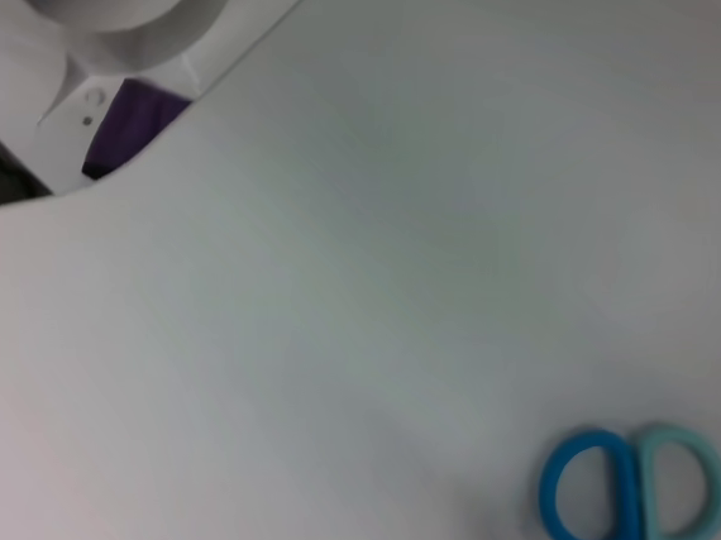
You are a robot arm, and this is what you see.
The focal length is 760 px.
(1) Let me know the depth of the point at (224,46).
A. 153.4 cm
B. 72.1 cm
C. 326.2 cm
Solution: B
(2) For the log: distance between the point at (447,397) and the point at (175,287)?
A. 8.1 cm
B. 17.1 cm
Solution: A
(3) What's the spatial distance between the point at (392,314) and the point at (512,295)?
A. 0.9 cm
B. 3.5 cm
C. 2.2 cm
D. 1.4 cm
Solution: B
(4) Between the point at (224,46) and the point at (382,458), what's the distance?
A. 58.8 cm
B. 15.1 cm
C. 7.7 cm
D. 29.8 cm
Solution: A
